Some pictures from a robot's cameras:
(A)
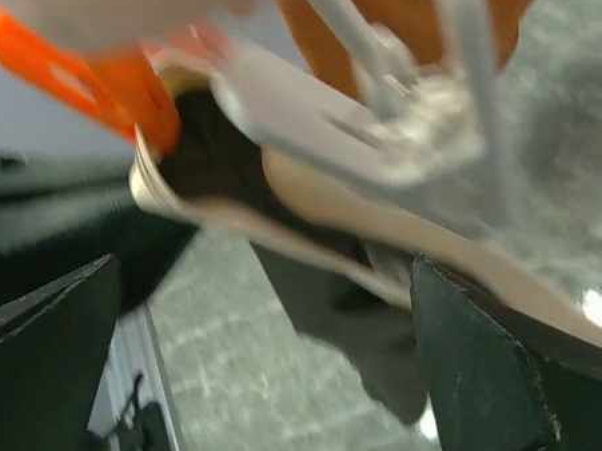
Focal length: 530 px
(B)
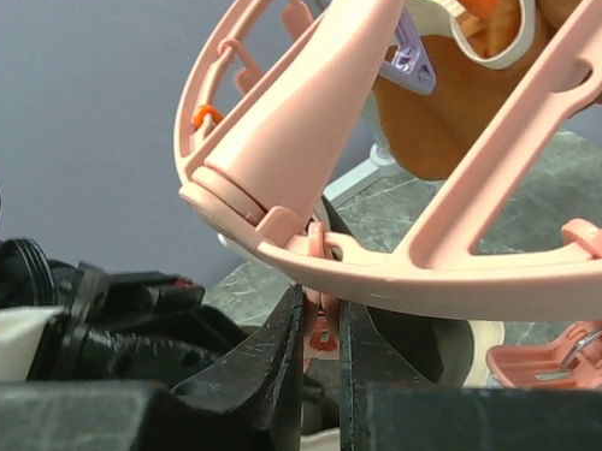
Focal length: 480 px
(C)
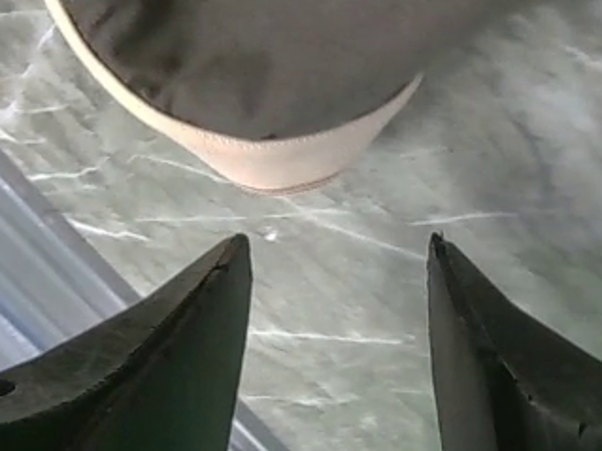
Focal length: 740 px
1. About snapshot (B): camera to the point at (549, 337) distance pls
439 mm
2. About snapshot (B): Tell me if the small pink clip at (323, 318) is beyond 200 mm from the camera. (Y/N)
N
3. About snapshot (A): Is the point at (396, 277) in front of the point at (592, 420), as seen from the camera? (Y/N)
N
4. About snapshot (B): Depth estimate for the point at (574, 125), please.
567 mm
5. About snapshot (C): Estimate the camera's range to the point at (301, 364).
272 mm
